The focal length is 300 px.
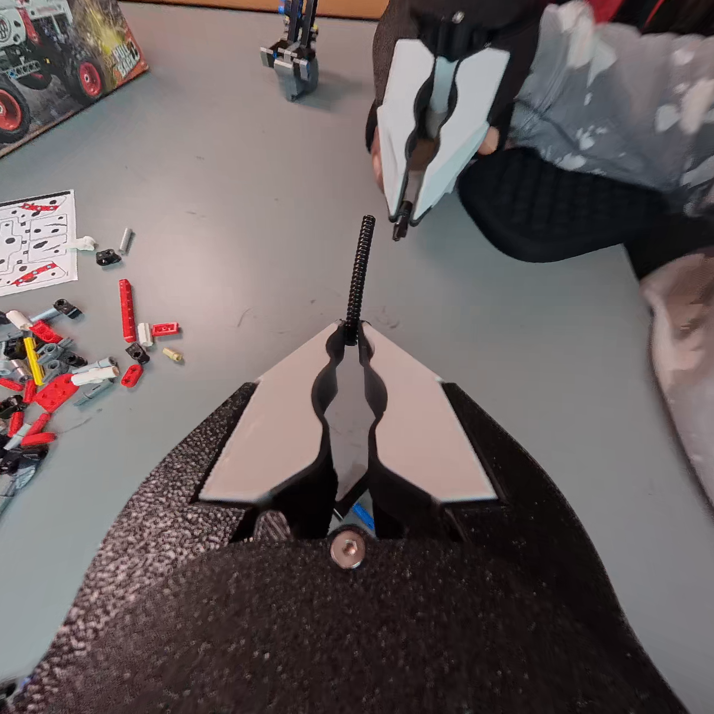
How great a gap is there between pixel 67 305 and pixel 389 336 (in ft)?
0.759

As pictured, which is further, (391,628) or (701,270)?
(701,270)

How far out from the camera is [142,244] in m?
0.249

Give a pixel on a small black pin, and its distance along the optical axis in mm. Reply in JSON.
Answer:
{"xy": [398, 228], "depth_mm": 174}

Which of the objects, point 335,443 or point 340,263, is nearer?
point 335,443

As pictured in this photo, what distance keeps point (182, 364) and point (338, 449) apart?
0.123 m

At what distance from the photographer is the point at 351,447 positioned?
19.0 cm

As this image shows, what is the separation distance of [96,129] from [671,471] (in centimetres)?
56.8

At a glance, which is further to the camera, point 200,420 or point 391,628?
point 200,420

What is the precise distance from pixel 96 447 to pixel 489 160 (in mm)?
383

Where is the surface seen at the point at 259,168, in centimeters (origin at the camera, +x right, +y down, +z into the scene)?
(-9.5, -18.4, 29.2)

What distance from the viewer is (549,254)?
250 mm

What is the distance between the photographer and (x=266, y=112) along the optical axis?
1.073ft

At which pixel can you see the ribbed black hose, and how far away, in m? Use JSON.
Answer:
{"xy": [360, 276], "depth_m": 0.157}

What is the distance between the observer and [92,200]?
0.265m

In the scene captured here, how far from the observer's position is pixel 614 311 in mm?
240

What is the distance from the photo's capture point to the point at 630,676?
4.2 centimetres

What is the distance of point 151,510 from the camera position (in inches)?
2.40

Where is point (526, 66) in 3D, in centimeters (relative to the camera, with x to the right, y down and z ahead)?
(9.3, -16.0, 16.5)
